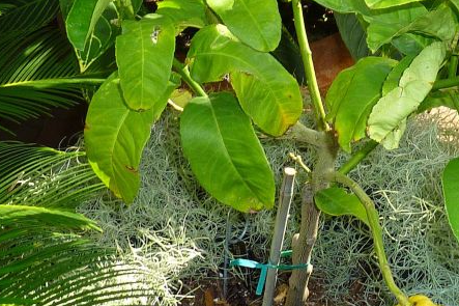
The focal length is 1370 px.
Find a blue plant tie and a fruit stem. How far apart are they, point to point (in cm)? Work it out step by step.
Blue plant tie: pixel (266, 268), depth ≈ 142.4 cm
Fruit stem: pixel (376, 238), depth ≈ 125.0 cm
Offset in the image plane ≈ 13.1 cm
Depth offset = 142.4 - 125.0 = 17.4 cm
Straight-line distance = sqrt(offset in the image plane^2 + depth offset^2) = sqrt(13.1^2 + 17.4^2) = 21.8 cm
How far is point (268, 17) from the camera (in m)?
1.13
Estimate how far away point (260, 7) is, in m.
1.14
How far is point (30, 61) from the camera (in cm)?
145.6
